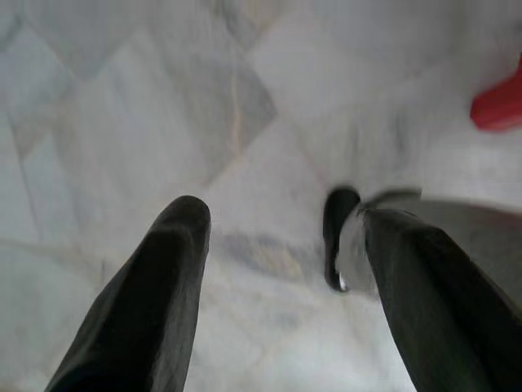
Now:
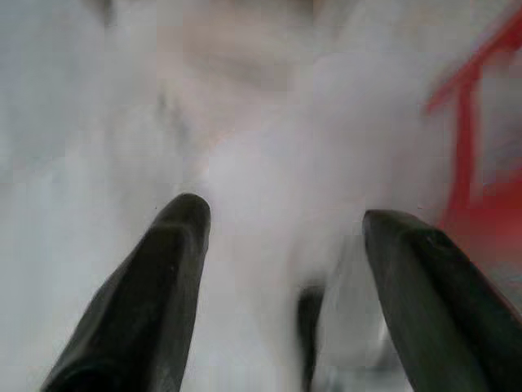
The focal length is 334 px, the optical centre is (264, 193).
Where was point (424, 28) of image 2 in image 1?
out of view
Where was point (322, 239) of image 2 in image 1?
[376, 117]
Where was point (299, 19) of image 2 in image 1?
out of view
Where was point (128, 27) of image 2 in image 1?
out of view
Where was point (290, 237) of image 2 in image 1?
[346, 117]
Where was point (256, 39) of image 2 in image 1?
out of view
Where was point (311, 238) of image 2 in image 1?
[365, 116]
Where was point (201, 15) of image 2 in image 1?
out of view
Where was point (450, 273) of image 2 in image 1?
on the gripper
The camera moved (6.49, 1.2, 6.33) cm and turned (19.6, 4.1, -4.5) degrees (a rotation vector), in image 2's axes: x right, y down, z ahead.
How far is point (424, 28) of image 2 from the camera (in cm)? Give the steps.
Same point in image 1: out of view, so can't triangulate
Depth ≈ 81.8 cm
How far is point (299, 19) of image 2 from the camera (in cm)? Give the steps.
Same point in image 1: out of view, so can't triangulate
Depth ≈ 82.5 cm
